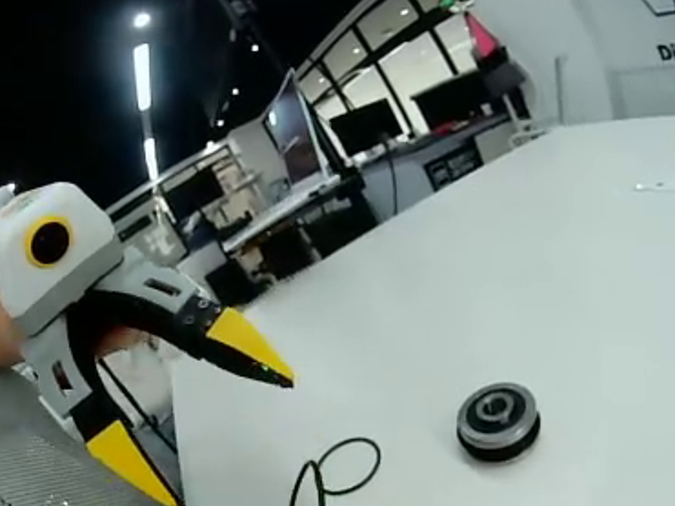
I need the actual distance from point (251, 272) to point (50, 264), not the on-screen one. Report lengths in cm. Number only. 346.4
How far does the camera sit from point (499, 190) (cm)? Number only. 59.5
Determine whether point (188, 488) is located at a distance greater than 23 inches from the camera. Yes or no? No.
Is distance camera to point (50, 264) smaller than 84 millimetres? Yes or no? No.
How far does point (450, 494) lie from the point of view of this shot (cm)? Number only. 15.3
